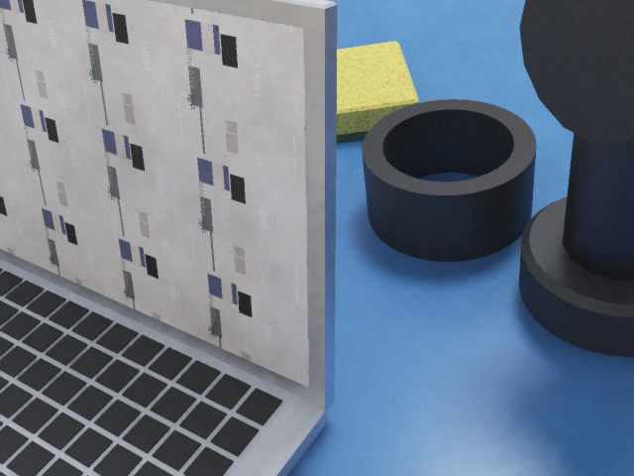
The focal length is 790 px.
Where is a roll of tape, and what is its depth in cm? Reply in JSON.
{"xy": [449, 206], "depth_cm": 42.8}
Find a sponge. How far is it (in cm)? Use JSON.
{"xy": [369, 87], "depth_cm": 56.4}
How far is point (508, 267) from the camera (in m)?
0.444
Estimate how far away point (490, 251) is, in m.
0.452
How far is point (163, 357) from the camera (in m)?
0.402
